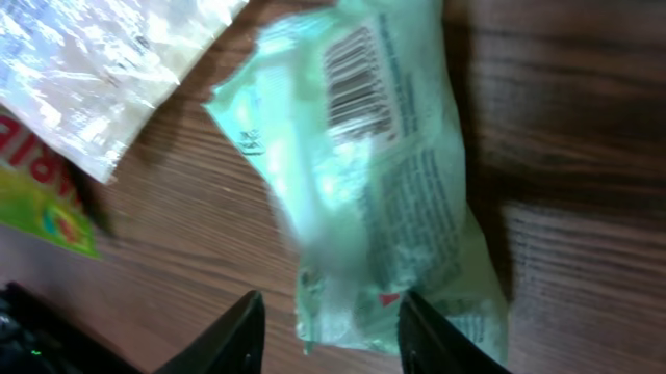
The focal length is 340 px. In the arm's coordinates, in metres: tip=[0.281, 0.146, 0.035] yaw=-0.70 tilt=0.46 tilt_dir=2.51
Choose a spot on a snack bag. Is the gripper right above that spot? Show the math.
Snack bag: at (40, 203)
Where the gripper would land: (329, 308)
Gap right in the image ≈ -0.206 m
Gap up in the image ≈ -0.028 m, after correcting for the viewing angle (in raw pixels, the point is above the landing spot)
Image right, in the arm's axes = (cos(yaw), sin(yaw)) = (cos(-0.70), sin(-0.70)) = (0.765, -0.644)
Image up, in the arm's axes = (-sin(yaw), cos(yaw)) = (0.644, 0.765)
Move = gap right × image right + gap up × image up = -0.206 × (0.765, -0.644) + (-0.028) × (0.644, 0.765) = (-0.176, 0.111) m
Goal = tip + move = (0.281, 0.146) + (-0.176, 0.111) = (0.105, 0.257) m
Distance to move = √((-0.176)² + 0.111²) = 0.208 m
Lined up (within 0.02 m)? 0.208 ≥ 0.02, so no
